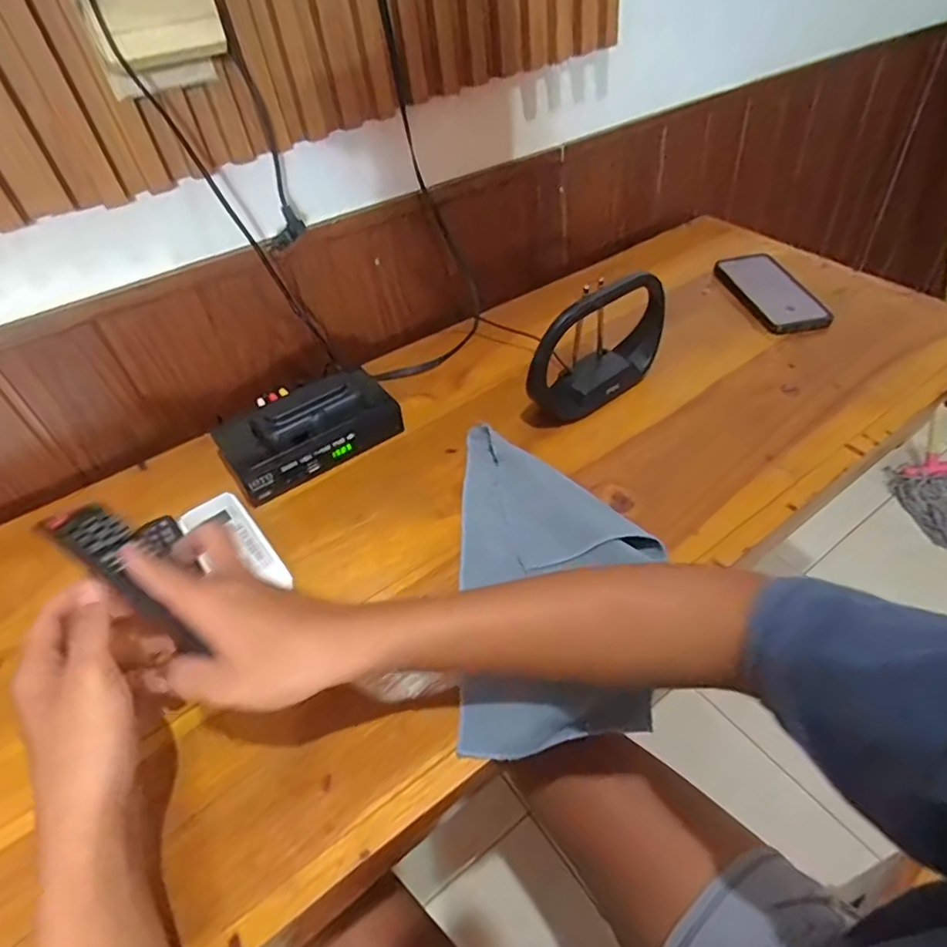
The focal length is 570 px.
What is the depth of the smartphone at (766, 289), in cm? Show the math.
Edges: (733, 257), (811, 331)
Physical span across the line of sight ≈ 13.5 cm
Span in pixels = √((811 - 733)² + (331 - 257)²) = 108 px
Depth = focal length × physical span / span in pixels = 570 × 13.5 / 108 = 71.2 cm
